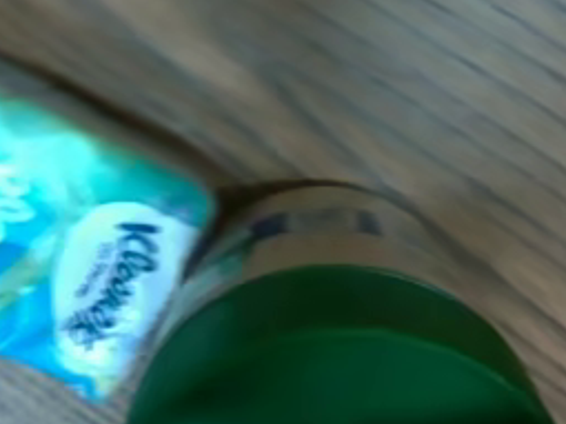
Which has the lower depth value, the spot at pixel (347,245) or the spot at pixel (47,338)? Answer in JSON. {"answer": "spot at pixel (347,245)"}
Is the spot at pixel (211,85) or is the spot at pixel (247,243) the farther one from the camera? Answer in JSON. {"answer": "spot at pixel (211,85)"}
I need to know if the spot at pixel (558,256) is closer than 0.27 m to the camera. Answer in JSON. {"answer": true}
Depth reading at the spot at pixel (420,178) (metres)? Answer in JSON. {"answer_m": 0.170}
